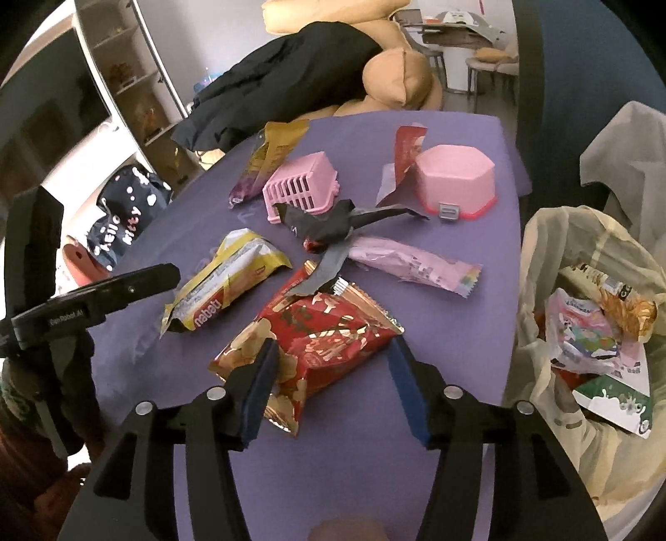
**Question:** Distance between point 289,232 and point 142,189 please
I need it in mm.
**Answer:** Around 1768 millimetres

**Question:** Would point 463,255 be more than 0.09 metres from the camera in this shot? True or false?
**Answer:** True

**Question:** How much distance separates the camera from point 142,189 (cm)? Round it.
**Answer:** Around 131 centimetres

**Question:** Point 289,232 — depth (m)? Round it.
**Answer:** Around 0.22 metres

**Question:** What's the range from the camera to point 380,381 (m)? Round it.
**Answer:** Around 0.12 metres

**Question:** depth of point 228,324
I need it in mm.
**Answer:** Around 170 millimetres

